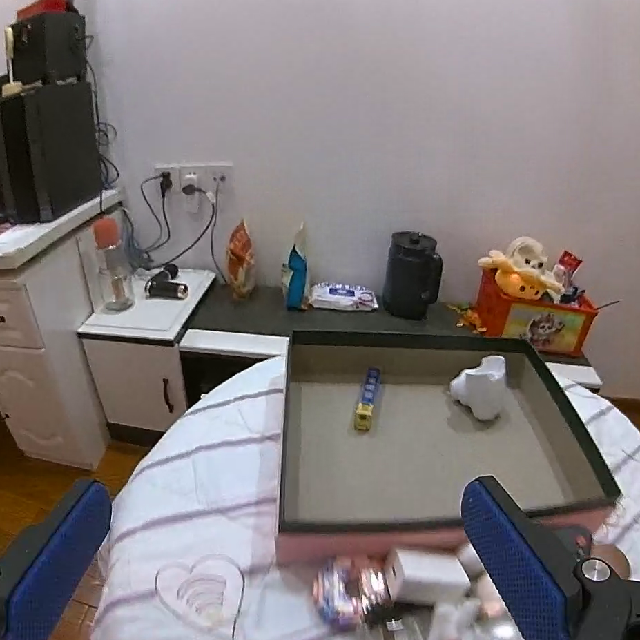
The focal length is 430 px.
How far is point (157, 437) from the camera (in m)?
1.275
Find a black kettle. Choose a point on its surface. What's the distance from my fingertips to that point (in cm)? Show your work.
Where the fingertips would meet: pixel (281, 468), depth ≈ 13.1 cm
Black kettle: pixel (413, 272), depth ≈ 108.5 cm
Ahead = object depth - fingertip depth = 108.5 - 13.1 = 95.4 cm
Right of the fingertips ≈ 35.2 cm
Down from the fingertips ≈ -26.1 cm
Straight-line distance = √(ahead² + right² + down²) = √(95.4² + 35.2² + (-26.1)²) = 105.0 cm
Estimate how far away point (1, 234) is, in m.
0.899
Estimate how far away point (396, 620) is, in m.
0.231
